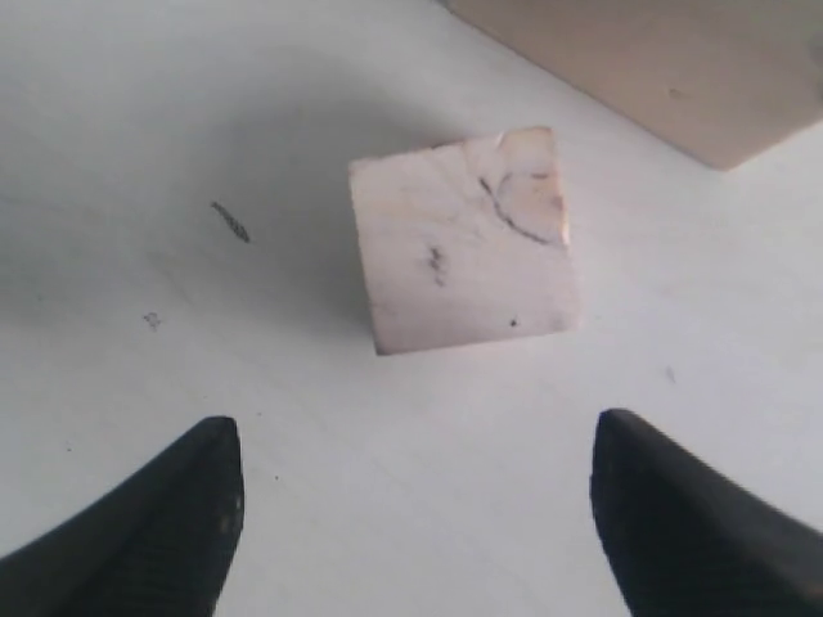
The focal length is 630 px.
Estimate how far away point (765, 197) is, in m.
0.15
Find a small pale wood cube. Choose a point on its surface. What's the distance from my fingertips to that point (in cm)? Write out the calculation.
Where the fingertips would meet: pixel (418, 461), depth ≈ 12.0 cm
Small pale wood cube: pixel (464, 224), depth ≈ 12.1 cm
Ahead = object depth - fingertip depth = 12.1 - 12.0 = 0.1 cm
Right of the fingertips ≈ 0.9 cm
Down from the fingertips ≈ -4.5 cm
Straight-line distance = √(ahead² + right² + down²) = √(0.1² + 0.9² + (-4.5)²) = 4.6 cm
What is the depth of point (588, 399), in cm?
15.5
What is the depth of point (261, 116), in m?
0.16
